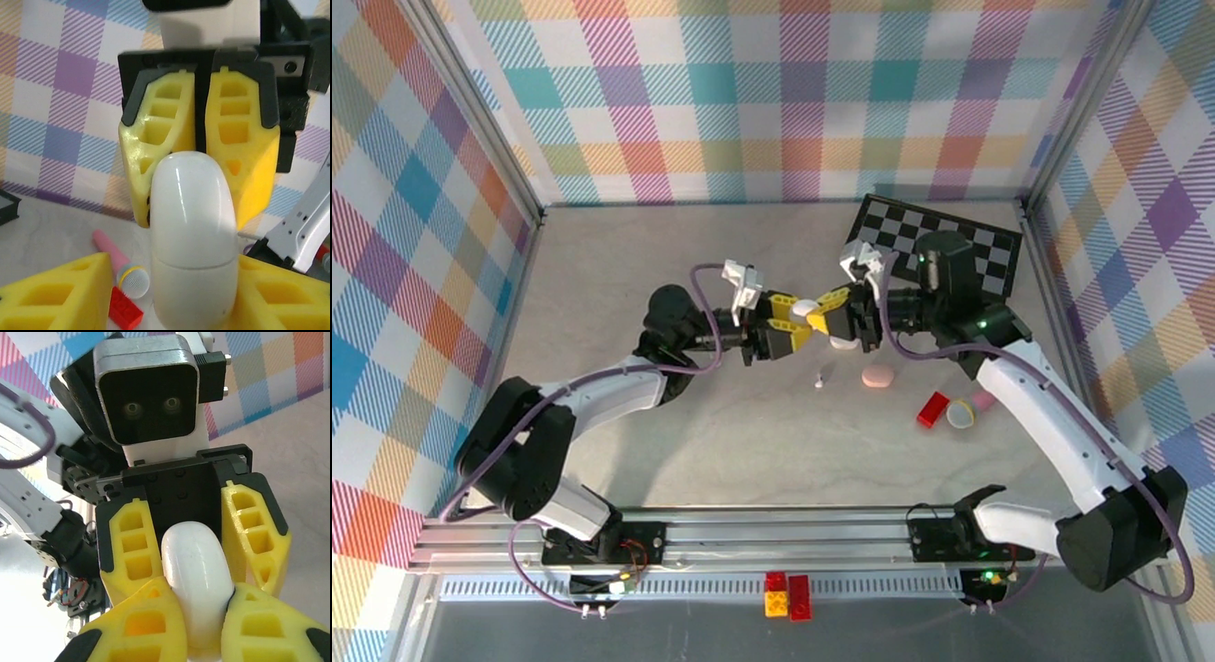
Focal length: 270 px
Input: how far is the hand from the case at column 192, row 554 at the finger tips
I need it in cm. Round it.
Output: 2
